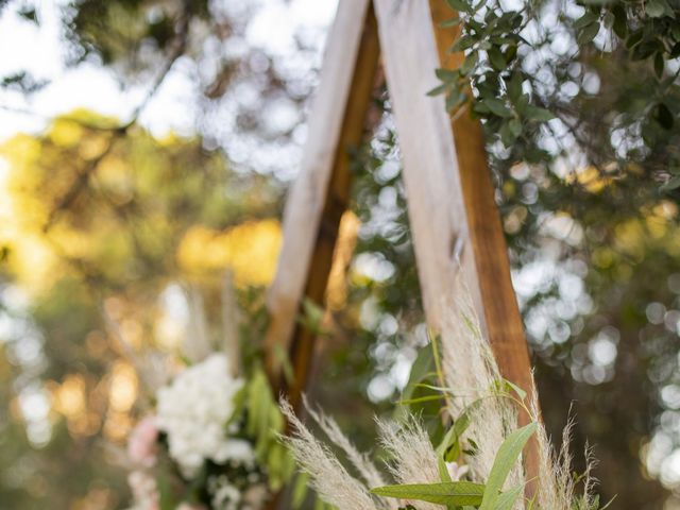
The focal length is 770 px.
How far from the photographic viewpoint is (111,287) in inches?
159

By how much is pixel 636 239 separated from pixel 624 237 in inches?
1.7

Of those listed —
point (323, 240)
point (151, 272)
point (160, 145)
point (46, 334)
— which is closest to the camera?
point (323, 240)

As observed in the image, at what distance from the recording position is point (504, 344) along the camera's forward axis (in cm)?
110

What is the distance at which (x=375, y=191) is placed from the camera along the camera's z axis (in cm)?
205

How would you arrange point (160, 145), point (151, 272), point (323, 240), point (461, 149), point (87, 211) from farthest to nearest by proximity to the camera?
1. point (151, 272)
2. point (87, 211)
3. point (160, 145)
4. point (323, 240)
5. point (461, 149)

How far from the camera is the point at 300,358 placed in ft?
6.67

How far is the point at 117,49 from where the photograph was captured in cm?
219

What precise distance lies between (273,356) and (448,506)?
116 centimetres

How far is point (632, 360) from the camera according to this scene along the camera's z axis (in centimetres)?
272

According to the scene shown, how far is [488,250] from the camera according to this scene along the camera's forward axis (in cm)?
117

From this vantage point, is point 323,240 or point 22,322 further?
point 22,322

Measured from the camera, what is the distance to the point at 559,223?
2.33 metres

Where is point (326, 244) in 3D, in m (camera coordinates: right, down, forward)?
(-0.03, -0.03, 1.93)

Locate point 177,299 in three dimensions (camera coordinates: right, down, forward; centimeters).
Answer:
(-50, 14, 239)

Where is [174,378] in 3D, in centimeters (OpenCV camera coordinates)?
(-43, 32, 202)

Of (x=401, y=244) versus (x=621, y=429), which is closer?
(x=401, y=244)

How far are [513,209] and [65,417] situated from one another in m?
5.42

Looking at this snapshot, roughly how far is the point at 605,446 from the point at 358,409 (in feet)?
3.14

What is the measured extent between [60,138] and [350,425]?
4.90 ft

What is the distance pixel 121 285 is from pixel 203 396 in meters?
3.24

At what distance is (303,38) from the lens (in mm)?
2553

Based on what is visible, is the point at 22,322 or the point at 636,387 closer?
the point at 636,387
